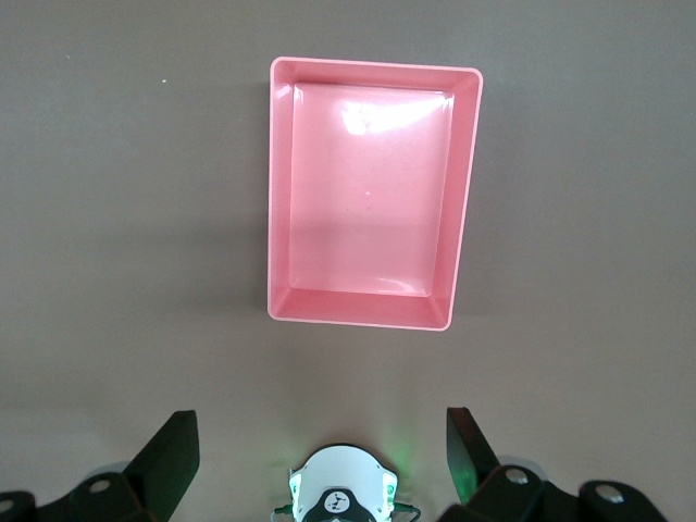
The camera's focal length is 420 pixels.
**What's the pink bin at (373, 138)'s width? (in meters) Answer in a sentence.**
The breadth of the pink bin at (373, 138) is about 0.243m.

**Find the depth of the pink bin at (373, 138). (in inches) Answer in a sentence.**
In this image, the depth of the pink bin at (373, 138) is roughly 23.0in.

